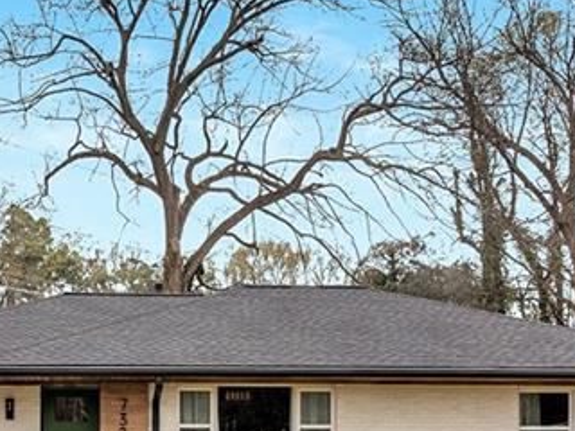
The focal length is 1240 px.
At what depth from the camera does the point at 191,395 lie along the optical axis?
1655 centimetres

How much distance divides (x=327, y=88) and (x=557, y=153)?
663 centimetres

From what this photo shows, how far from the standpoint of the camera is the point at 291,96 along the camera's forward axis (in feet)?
98.9

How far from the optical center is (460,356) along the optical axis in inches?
651

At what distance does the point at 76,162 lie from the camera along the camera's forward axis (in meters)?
30.7

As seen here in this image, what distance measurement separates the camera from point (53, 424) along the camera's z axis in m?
17.3

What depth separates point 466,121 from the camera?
30.8 metres

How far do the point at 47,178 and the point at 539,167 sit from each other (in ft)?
41.1

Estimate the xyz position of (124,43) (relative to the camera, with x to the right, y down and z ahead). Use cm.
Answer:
(-398, -419, 3033)

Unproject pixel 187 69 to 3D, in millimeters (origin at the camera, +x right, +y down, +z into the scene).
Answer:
(-2446, -3573, 30369)

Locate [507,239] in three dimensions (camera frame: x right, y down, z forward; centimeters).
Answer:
(585, 65, 3322)

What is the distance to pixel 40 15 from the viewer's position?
2983cm

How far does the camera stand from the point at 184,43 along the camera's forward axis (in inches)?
1195

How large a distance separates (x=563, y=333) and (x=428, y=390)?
271 cm

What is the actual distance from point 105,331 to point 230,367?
8.65ft

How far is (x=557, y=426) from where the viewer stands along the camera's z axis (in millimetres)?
16719
